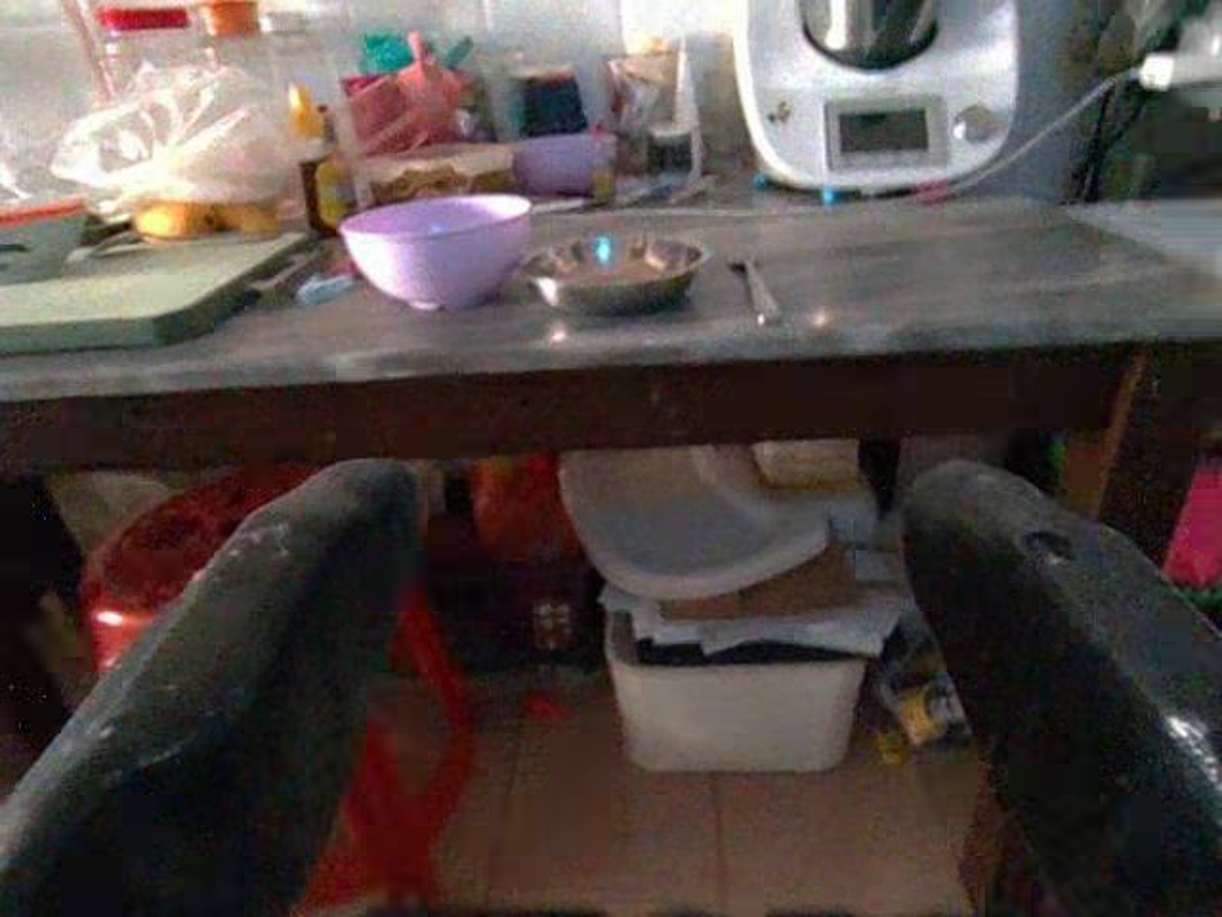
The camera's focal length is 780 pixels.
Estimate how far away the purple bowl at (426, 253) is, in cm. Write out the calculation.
Physical span ≈ 12.5 cm
Edges: (351, 258), (529, 247)
Span in the image = sqrt((529 - 351)^2 + (258 - 247)^2) = 178 px
Distance = focal length * physical span / span in the image = 780 * 12.5 / 178 = 54.8 cm
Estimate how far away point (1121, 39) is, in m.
0.857
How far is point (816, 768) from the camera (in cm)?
100.3
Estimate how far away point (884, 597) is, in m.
0.917
